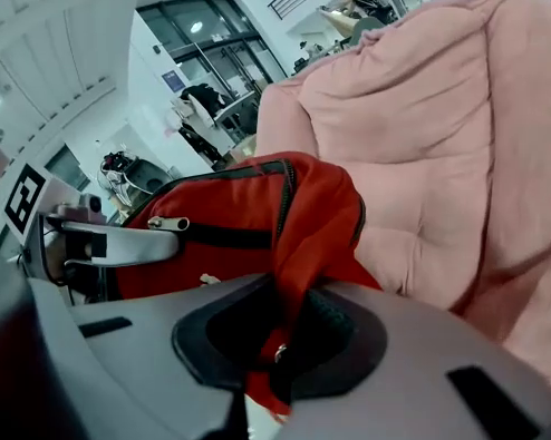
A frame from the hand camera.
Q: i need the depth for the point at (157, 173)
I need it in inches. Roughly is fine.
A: 70 in
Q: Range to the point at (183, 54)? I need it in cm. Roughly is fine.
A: 221 cm
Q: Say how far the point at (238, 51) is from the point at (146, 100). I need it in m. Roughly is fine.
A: 2.91 m
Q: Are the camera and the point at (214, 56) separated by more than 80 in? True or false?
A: true
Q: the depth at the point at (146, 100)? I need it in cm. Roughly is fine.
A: 189 cm
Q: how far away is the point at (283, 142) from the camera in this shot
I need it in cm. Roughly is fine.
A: 37 cm
